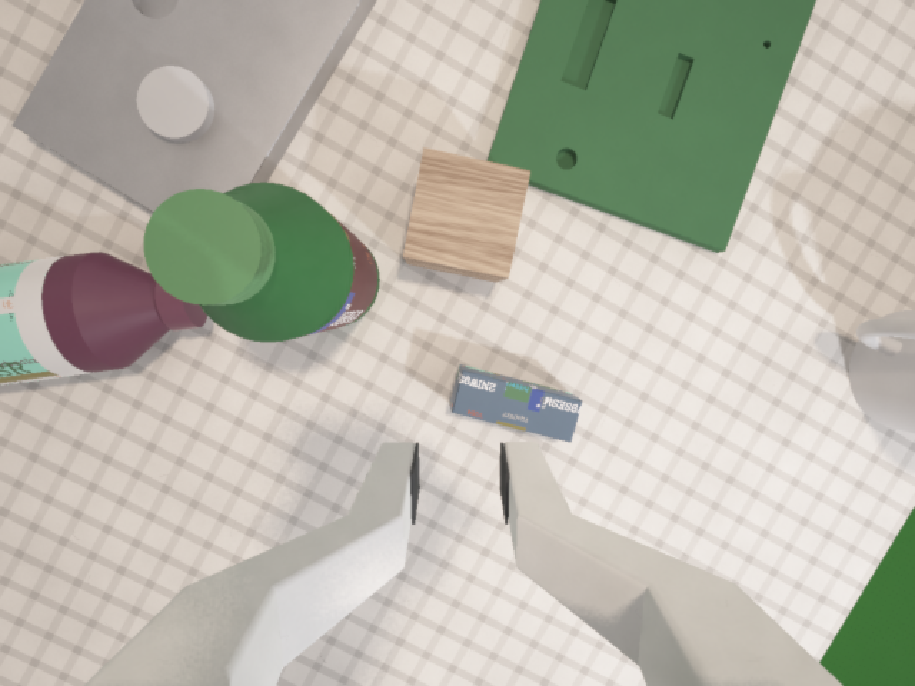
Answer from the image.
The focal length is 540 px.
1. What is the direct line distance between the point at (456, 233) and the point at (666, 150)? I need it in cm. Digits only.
14
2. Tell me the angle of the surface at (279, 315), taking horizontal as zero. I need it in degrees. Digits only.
66
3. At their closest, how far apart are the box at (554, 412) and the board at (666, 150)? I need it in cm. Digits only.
11
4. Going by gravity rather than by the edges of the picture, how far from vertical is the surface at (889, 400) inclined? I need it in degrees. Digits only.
0
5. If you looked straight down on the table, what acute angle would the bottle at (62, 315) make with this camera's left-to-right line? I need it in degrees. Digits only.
8
